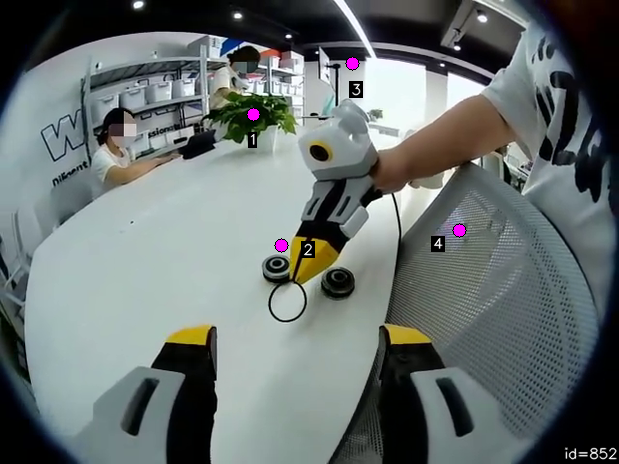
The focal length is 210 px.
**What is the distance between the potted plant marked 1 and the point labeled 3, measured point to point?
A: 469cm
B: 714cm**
A

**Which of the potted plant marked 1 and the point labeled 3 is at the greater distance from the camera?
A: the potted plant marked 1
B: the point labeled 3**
B

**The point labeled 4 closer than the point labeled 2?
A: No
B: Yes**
B

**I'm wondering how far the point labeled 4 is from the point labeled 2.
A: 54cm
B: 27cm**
B

